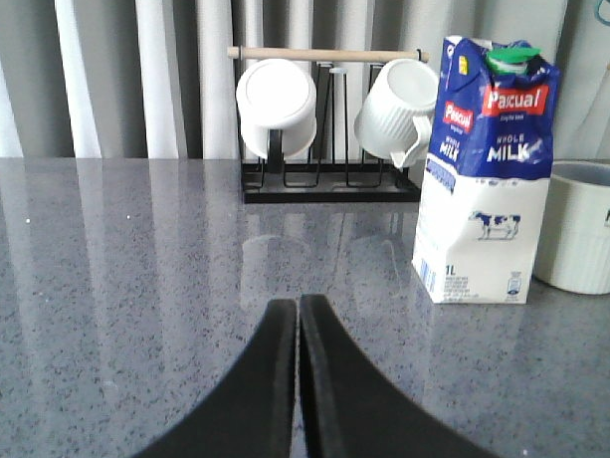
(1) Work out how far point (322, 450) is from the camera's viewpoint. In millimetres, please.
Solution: 68 millimetres
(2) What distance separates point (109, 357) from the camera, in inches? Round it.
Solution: 13 inches
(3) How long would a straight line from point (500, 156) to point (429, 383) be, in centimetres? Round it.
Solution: 15 centimetres
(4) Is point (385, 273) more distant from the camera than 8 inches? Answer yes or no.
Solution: yes
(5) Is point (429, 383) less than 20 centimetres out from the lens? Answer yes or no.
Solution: no
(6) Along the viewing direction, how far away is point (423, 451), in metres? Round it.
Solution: 0.06 metres
